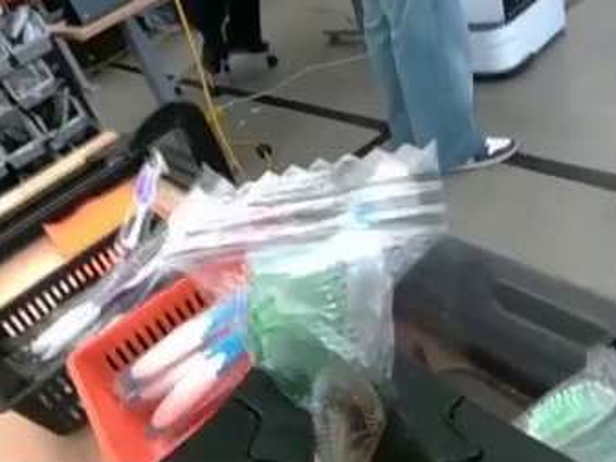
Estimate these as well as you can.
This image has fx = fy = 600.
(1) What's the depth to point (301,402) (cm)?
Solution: 7.2
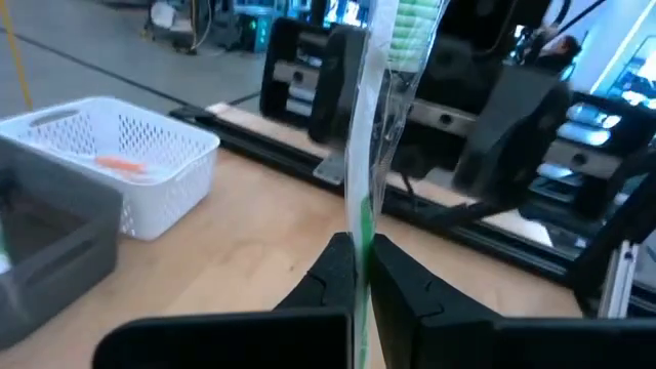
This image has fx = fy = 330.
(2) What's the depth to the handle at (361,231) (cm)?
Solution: 9.7
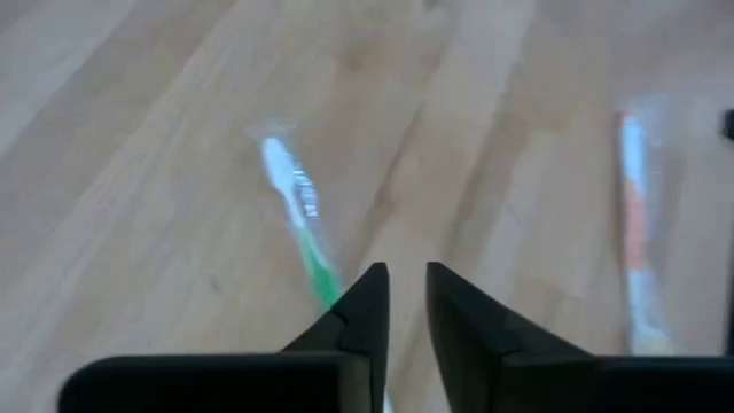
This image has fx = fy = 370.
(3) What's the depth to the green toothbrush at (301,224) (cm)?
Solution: 20.7
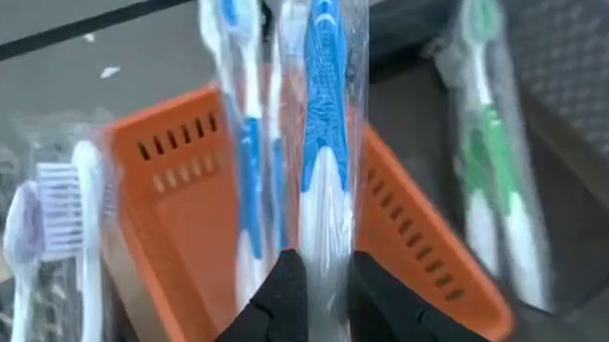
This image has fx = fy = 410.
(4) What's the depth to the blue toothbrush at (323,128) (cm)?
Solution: 10.3
